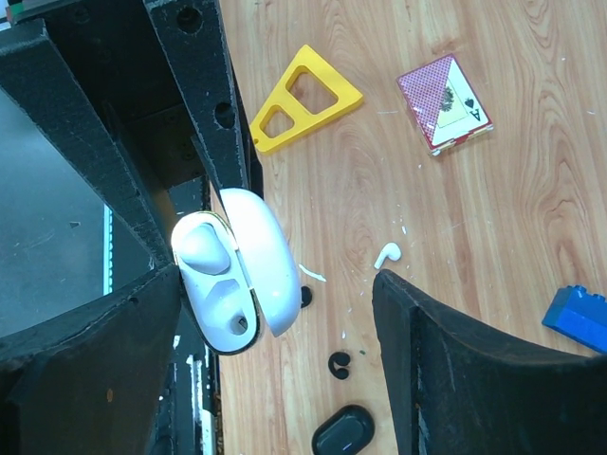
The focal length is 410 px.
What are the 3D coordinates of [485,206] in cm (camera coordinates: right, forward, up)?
(18.4, 41.7, 2.2)

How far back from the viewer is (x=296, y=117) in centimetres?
45.4

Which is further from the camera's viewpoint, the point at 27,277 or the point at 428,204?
the point at 27,277

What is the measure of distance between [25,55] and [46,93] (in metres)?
0.012

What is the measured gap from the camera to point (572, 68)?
424 mm

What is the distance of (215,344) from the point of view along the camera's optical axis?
13.7cm

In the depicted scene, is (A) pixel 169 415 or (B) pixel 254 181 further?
(A) pixel 169 415

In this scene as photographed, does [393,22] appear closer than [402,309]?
No

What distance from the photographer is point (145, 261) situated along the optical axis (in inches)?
18.55

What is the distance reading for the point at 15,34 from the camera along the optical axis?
0.112 meters

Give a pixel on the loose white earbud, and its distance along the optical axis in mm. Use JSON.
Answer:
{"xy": [387, 253], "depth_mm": 417}

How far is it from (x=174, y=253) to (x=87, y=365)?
6.7 cm

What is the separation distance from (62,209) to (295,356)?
0.345 metres

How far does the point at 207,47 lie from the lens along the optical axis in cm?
12.8

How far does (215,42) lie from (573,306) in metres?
0.373

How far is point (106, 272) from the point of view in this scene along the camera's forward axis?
477 millimetres

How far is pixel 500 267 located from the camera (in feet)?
1.328

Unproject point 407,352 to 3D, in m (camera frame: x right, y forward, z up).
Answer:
(0.026, 0.102, -0.031)
